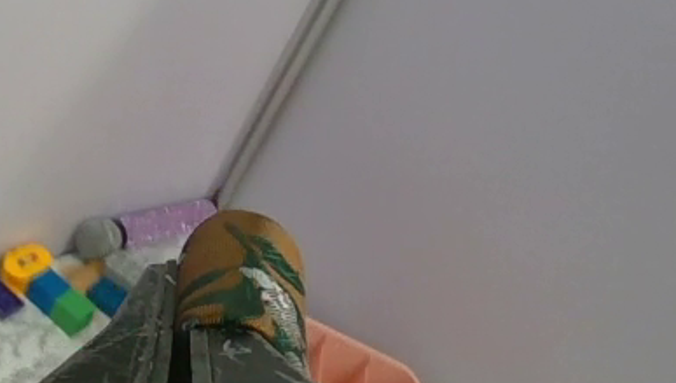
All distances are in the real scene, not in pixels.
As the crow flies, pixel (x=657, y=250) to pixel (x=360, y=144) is 13 inches.
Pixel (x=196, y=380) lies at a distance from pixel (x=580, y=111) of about 31 inches.
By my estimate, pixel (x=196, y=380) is 3 inches from the camera.
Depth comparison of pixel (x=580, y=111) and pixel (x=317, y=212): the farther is pixel (x=317, y=212).
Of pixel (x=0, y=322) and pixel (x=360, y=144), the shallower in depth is pixel (x=0, y=322).
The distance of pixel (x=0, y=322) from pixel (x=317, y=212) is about 17 inches.
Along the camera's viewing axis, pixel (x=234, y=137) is 41 inches out.
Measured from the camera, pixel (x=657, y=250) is 32 inches away.
